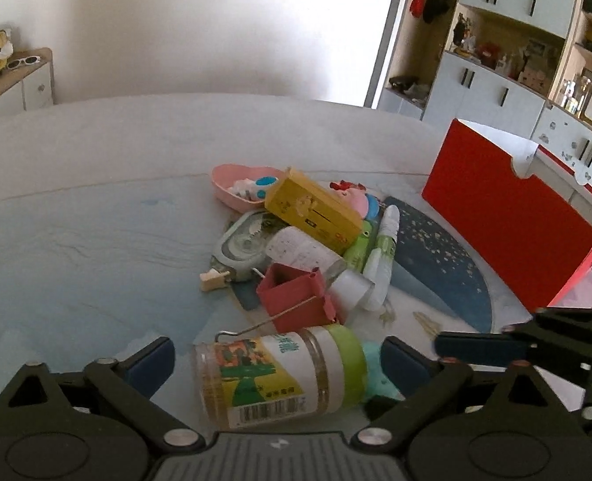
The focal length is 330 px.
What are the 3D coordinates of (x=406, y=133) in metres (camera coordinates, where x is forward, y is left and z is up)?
(0.583, -0.210, 0.204)

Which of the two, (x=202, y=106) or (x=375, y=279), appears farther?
(x=202, y=106)

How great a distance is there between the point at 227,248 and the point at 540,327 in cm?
20.6

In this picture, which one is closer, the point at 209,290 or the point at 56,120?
the point at 209,290

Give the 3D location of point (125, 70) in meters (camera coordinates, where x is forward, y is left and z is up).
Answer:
(0.928, 0.576, 0.605)

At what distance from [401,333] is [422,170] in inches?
12.32

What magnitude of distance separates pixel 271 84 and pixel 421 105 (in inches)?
71.97

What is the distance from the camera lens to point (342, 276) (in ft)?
0.628

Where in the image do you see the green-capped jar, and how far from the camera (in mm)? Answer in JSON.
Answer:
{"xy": [277, 377], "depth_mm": 127}

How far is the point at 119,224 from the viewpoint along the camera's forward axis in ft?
0.793

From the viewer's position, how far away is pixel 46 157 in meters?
0.304

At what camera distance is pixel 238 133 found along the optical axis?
0.420 metres

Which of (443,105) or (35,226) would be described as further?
(443,105)

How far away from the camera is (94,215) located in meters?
0.245

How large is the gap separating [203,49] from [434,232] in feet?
3.453

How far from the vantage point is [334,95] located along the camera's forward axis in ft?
4.317

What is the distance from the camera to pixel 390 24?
2478 mm

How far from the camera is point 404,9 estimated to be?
7.678 ft
